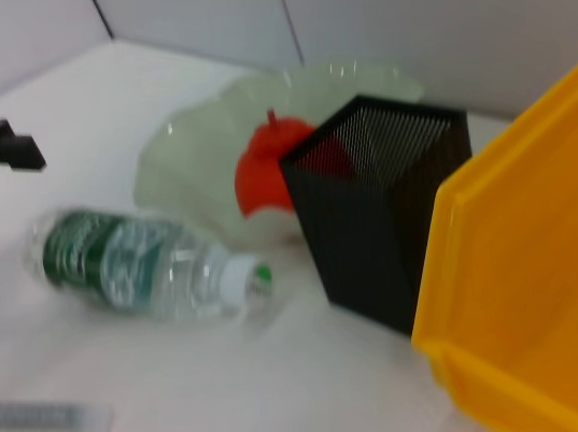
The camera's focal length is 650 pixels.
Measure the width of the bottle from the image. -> 6.0 cm
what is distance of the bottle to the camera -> 39.6 cm
